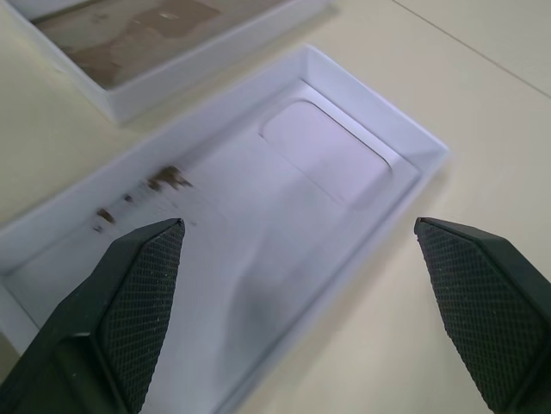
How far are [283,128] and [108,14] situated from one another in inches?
5.44

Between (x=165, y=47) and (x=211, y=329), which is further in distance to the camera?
(x=165, y=47)

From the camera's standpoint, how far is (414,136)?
0.191 meters

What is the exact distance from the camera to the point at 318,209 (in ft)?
0.577

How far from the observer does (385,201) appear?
18.5 cm

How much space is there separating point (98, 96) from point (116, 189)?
5.1 centimetres

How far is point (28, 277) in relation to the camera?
0.448ft

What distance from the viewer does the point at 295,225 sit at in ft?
0.554

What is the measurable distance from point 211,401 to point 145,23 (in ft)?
0.729

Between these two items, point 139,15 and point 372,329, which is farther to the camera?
point 139,15

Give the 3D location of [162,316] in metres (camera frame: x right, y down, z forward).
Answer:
(-0.026, 0.026, 0.081)

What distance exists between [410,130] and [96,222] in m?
0.169

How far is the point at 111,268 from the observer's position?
0.221 ft

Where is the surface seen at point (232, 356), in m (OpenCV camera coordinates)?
(-0.016, 0.060, 0.134)

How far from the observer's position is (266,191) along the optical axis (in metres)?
0.176

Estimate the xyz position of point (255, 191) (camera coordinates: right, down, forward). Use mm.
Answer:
(-8, -8, 175)

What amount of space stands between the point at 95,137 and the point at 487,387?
18.5cm

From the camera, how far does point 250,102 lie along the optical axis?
0.206 meters

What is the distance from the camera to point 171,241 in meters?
0.091

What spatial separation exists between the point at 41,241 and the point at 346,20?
0.256 m
